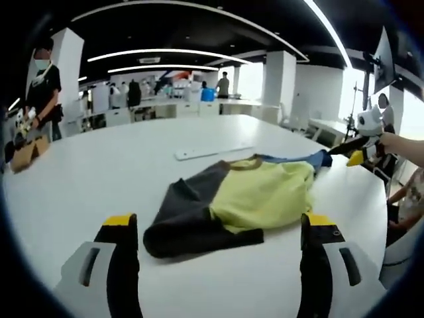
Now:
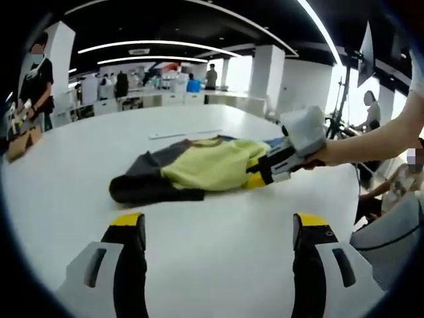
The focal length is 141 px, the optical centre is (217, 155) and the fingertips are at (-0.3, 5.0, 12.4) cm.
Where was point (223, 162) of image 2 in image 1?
[280, 192]
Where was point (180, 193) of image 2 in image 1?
[238, 238]
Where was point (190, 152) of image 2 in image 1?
[232, 177]
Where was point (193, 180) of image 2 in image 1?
[252, 220]
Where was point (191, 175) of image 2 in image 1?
[248, 213]
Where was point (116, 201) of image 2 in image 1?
[155, 256]
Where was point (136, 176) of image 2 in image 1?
[180, 223]
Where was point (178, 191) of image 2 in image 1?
[235, 237]
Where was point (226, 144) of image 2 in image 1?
[274, 167]
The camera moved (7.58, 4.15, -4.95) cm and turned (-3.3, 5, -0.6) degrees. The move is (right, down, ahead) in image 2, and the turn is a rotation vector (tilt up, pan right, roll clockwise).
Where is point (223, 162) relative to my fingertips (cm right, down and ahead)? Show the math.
Match in image 1: (280, 192)
Lens distortion: too large to triangulate
Depth ≈ 27.8 cm
Right of the camera = (x - centre x) · depth / focal length = (223 - 217) · 27.8 / 141 = 1.2 cm
Down from the camera = (y - centre y) · depth / focal length = (162 - 155) · 27.8 / 141 = 1.4 cm
From the fingertips = (right, down, depth) - fingertips = (1.2, 1.4, 27.8) - (-0.3, 5.0, 12.4) = (1.5, -3.6, 15.4) cm
Would the fingertips close on that exact spot? no
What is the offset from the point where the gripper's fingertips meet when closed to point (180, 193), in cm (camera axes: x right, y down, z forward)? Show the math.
Match in image 1: (238, 238)
Lens distortion: too large to triangulate
Depth ≈ 23.1 cm
Right of the camera ≈ -6.4 cm
Down from the camera ≈ 6.4 cm
From the fingertips = (right, down, depth) - fingertips = (-6.4, 6.4, 23.1) - (-0.3, 5.0, 12.4) = (-6.1, 1.4, 10.7) cm
Would the fingertips close on that exact spot? no
